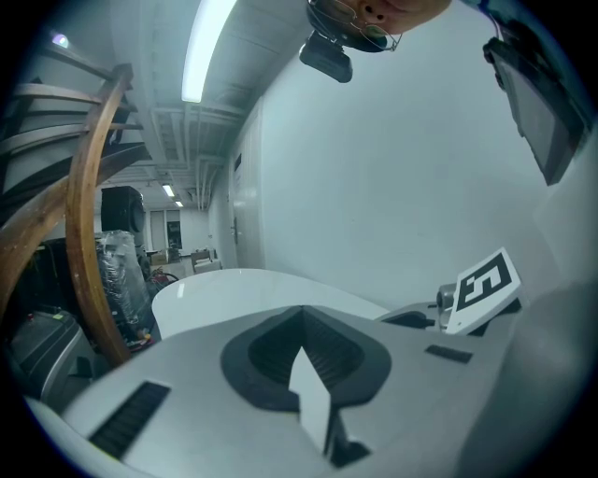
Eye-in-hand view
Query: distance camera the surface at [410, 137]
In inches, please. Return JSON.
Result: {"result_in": 10.1}
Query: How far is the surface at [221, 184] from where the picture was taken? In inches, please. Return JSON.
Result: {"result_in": 86.4}
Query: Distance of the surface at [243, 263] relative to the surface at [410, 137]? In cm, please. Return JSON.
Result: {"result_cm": 164.7}
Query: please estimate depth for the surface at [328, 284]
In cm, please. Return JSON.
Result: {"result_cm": 53.3}
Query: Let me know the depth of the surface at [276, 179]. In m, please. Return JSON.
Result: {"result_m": 0.770}
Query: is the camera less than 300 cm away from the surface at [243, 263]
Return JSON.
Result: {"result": true}
